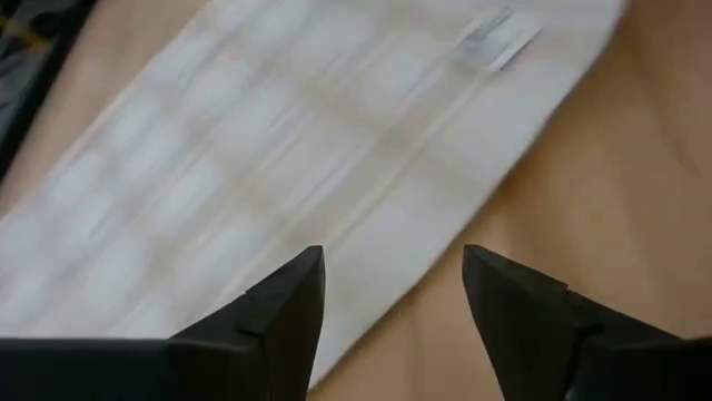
1. Roughly how much farther back than point (665, 26) is point (114, 212) (centimetres)? Digits only.
12.4
2. Looking at this photo, what's the depth of point (512, 201) (centimetres)? Digits only.
16.5
3. Distance of point (240, 306) from the lens (centimetres)? Digits only.
6.8
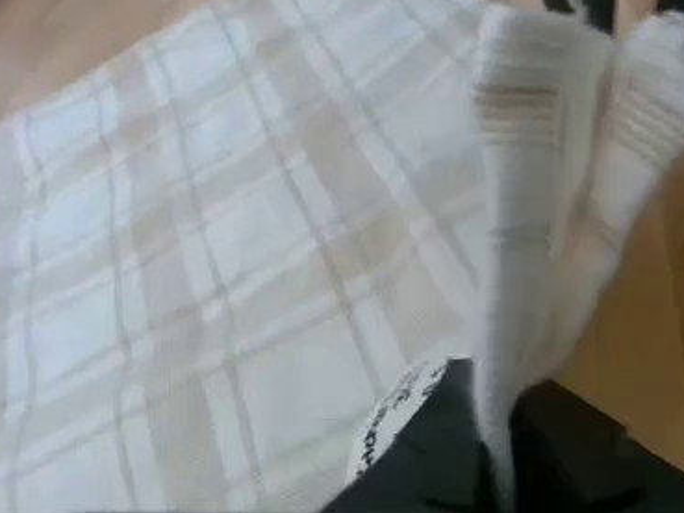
4. Roughly how much farther back than point (382, 152) is point (49, 256) (centimetres)? Digits only.
5.8
5. Looking at this photo, what's the depth of point (13, 73) (centimetres)? Digits only.
46.6
6. Distance of point (468, 299) from the lens (centimetres)? Digits only.
17.2
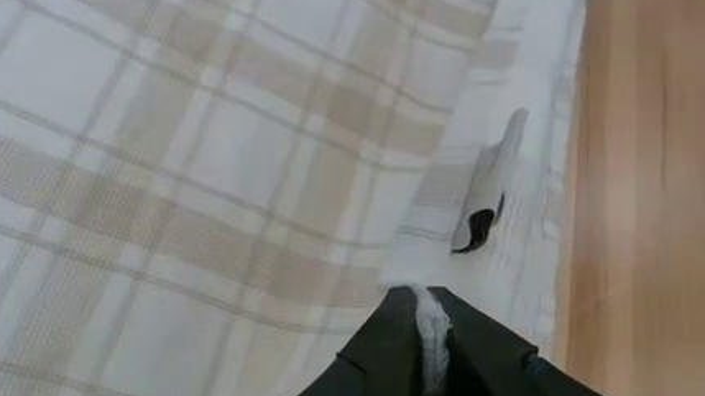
7. Roughly how much farther back than point (460, 370) is point (352, 174) (centimetres)? Digits only.
16.2
8. Looking at this photo, what's the depth of point (50, 355) (centimetres)? Digits only.
17.6
9. Distance of point (18, 245) from the lens (centimetres)? Digits only.
18.2
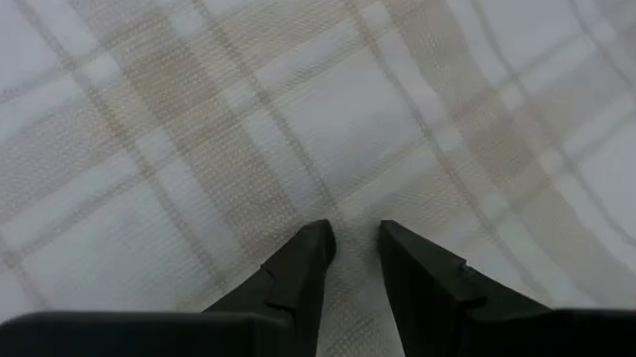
10. Roughly how much farther back than point (248, 138) is point (596, 98) (centimetres)? Digits only.
2.3
11. Looking at this photo, what's the depth of point (94, 275) (centimetres)? Digits only.
9.4
12. Distance of point (295, 194) from the lens (centimetres)? Digits only.
10.6
